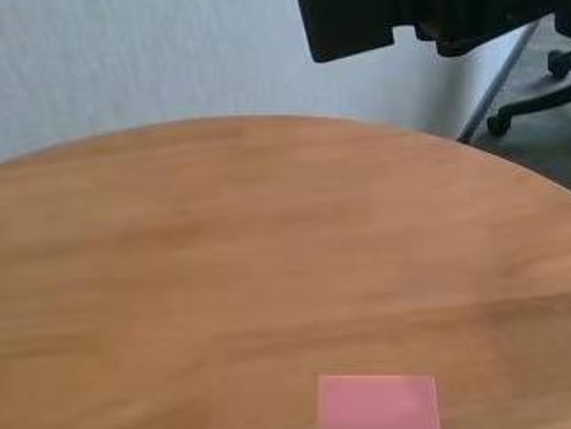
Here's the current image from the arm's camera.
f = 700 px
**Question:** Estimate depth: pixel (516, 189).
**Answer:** Roughly 41.0 cm

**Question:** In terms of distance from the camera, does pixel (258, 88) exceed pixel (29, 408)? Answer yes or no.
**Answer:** Yes

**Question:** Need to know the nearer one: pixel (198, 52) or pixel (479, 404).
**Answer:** Pixel (479, 404)

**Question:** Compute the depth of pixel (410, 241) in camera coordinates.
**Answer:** Roughly 38.9 cm

